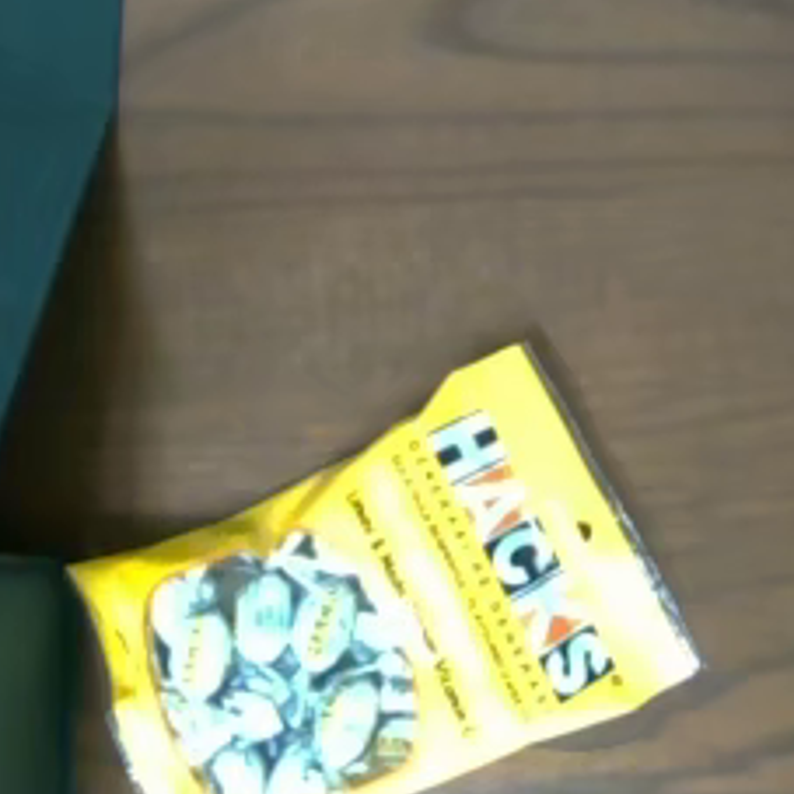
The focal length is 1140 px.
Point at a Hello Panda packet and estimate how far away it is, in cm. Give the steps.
Location: (417, 617)
Opposite edges: (124, 751), (618, 504)
Size in the image = sqrt((618 - 124)^2 + (751 - 504)^2) = 552 px
Actual size ≈ 17.0 cm
Depth = focal length * actual size / size in the image = 1140 * 17.0 / 552 = 35.1 cm
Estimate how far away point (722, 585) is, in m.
0.349
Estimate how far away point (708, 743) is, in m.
0.340
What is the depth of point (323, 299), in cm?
38.9
